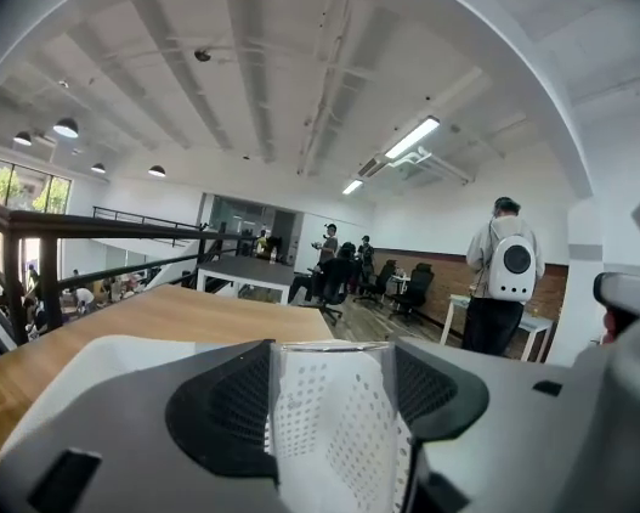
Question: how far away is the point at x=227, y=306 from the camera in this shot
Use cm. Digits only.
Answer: 79.3

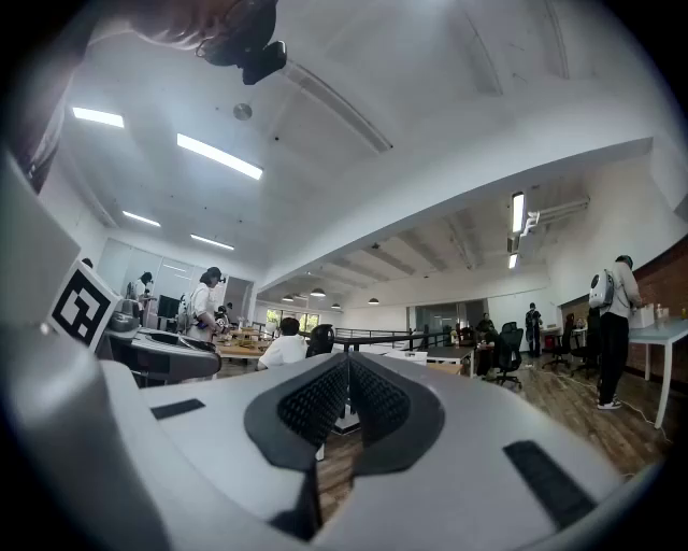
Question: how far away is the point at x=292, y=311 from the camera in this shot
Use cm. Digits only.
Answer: 641.4

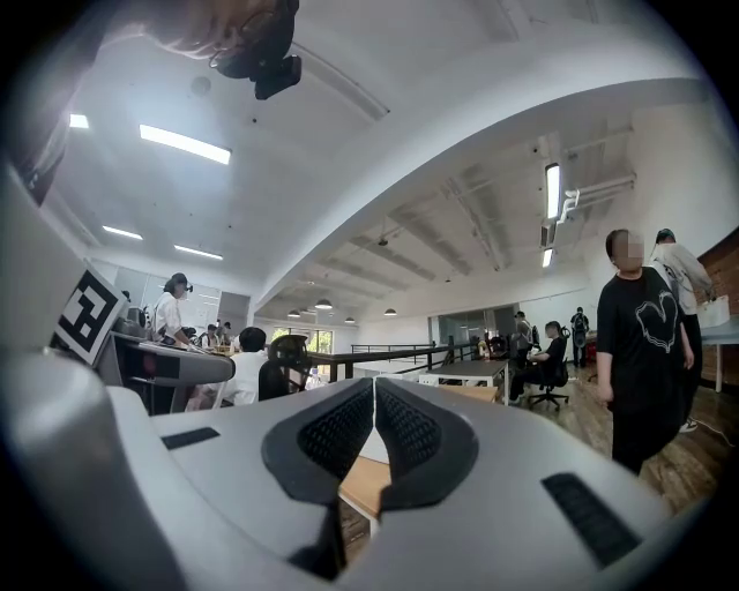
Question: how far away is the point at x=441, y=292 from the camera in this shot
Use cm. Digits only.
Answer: 647.9

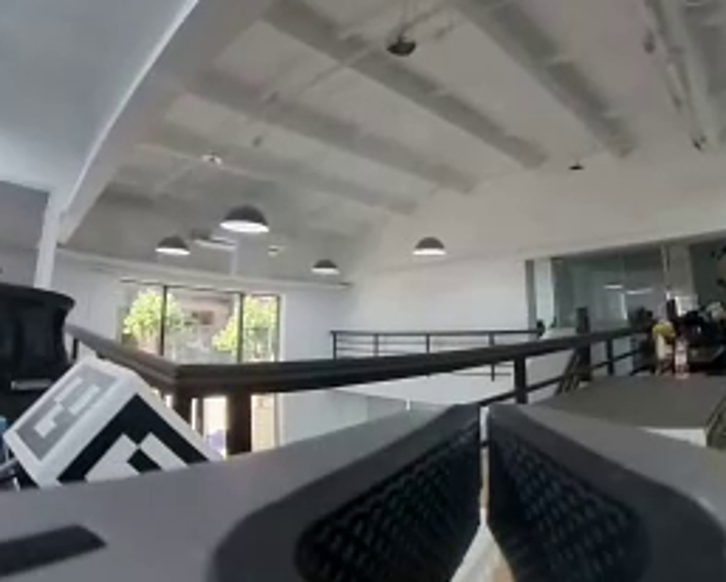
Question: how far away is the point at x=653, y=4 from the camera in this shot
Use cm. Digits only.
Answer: 220.2

